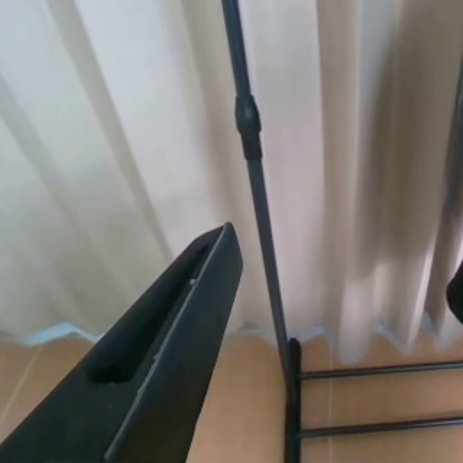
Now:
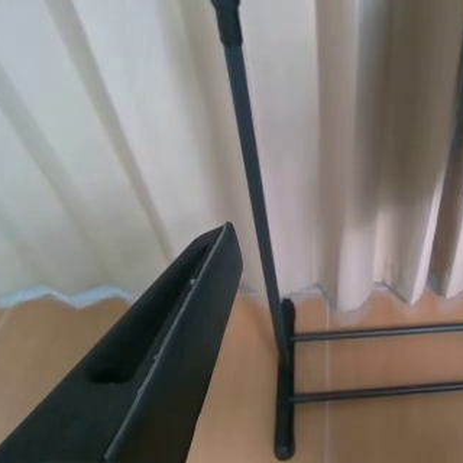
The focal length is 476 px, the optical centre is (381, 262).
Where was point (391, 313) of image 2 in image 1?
[389, 353]
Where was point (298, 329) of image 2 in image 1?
[304, 368]
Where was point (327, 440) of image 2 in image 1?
out of view
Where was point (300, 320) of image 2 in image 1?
[305, 359]
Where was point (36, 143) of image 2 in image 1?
[73, 213]
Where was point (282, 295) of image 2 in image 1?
[289, 334]
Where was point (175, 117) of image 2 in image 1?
[197, 193]
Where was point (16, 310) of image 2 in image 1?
[44, 348]
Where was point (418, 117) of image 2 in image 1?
[412, 190]
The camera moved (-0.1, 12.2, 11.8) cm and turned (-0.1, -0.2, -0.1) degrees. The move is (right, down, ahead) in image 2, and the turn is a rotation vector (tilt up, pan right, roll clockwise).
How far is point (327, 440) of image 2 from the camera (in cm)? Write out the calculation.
In image 1: out of view, so can't triangulate
Depth ≈ 103.0 cm
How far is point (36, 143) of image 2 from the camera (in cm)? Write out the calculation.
In image 1: (73, 213)
Lens distortion: small
With the camera's turn undone = (73, 213) rotated by (0.1, 0.2, 0.1) degrees = (75, 212)
Parallax in y = 212 - 143 = 69 px
Pixels from centre = 212 - 262 = -50 px
Depth = (focal length · move down - pixels from centre · move ahead) / parallax = (476 · 12.2 - (-50) · 11.8) / 69 = (5807.2 - (-590)) / 69 = 6397.2 / 69 = 92.7 cm
